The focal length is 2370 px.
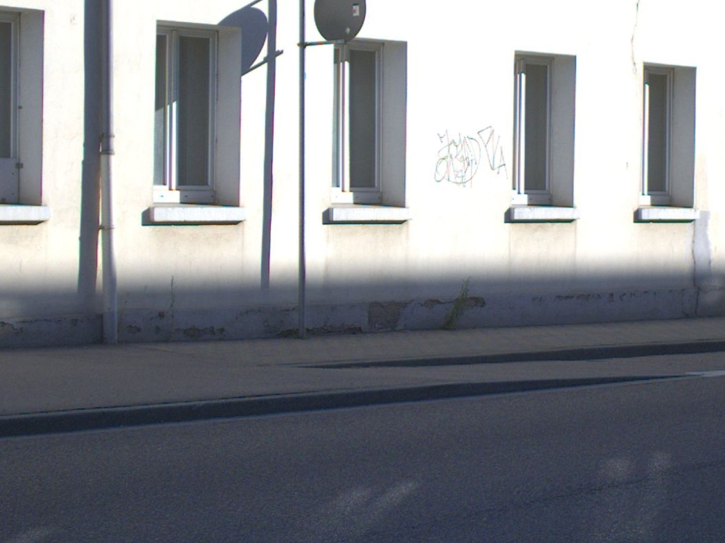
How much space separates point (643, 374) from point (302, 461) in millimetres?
6368

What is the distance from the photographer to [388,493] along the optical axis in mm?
11769

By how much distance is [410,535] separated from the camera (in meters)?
10.5

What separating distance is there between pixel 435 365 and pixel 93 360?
296 centimetres

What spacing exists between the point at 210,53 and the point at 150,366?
4.33m

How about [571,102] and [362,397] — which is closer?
[362,397]

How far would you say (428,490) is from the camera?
469 inches

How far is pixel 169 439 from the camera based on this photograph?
13687 millimetres

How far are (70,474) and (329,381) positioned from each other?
4554 millimetres

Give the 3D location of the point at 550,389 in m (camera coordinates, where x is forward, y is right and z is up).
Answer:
(17.09, 1.35, -0.85)

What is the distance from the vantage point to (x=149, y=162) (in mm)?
19507

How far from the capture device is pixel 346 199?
21306mm

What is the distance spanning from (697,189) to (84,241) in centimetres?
906

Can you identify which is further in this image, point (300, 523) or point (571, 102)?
point (571, 102)

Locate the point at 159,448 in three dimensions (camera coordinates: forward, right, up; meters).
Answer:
(13.35, -1.14, -0.98)

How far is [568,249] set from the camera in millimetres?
23798

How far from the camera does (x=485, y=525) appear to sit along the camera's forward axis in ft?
35.7

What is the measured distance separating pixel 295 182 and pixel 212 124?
889 millimetres

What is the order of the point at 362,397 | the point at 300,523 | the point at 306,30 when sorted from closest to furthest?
1. the point at 300,523
2. the point at 362,397
3. the point at 306,30

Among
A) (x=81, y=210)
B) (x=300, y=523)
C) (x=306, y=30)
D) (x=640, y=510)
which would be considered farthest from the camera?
(x=306, y=30)

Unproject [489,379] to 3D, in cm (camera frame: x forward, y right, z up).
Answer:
(1764, 95, -80)

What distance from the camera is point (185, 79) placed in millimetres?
20172

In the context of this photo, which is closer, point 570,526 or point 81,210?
point 570,526
